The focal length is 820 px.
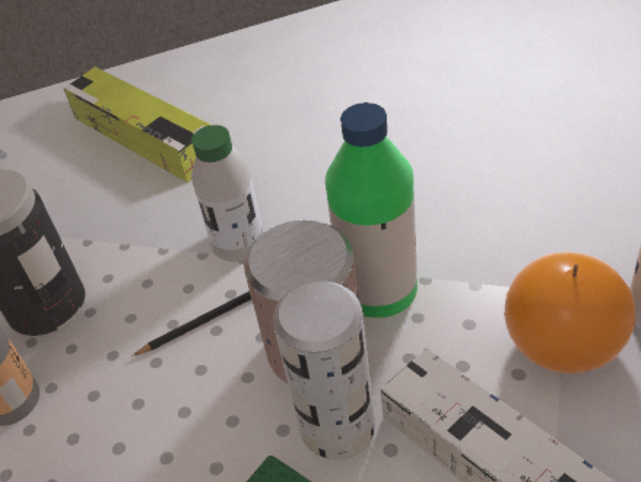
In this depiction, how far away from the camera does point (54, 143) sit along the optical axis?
2.787ft

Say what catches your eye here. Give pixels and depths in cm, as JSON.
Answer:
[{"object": "pencil", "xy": [194, 323], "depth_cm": 65.4}, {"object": "jar", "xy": [16, 251], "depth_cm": 59.6}, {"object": "can", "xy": [326, 367], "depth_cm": 48.4}]

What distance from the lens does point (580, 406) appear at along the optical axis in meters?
0.580

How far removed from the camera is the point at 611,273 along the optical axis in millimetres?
565

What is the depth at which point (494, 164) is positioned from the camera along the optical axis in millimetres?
753

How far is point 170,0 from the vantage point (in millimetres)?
2577

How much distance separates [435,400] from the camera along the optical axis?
0.549 metres

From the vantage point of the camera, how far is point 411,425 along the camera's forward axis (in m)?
0.557

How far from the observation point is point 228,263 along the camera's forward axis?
704 millimetres

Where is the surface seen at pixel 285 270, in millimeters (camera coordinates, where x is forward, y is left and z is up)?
(544, 24, -20)

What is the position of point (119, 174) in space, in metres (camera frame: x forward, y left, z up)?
(0.803, 0.201, 0.066)
